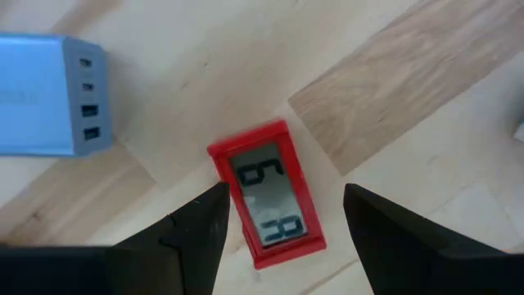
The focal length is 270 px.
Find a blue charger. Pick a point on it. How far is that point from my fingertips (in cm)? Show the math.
Where the fingertips would meet: pixel (288, 195), depth ≈ 10.9 cm
Blue charger: pixel (45, 97), depth ≈ 9.2 cm
Forward = object depth - fingertip depth = 9.2 - 10.9 = -1.7 cm
Right of the fingertips ≈ -8.6 cm
Down from the fingertips ≈ -3.7 cm
Total distance = √(forward² + right² + down²) = √((-1.7)² + (-8.6)² + (-3.7)²) = 9.5 cm
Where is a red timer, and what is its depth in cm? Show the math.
Location: (270, 199)
Edge pixels: (245, 132), (289, 259)
Size in the image = √((289 - 245)² + (259 - 132)²) = 134 px
Physical size ≈ 6.1 cm
Depth = focal length × physical size / size in the image = 270 × 6.1 / 134 = 12.3 cm
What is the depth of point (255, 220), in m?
0.120
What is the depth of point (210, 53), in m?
0.115
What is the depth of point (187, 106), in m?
0.119
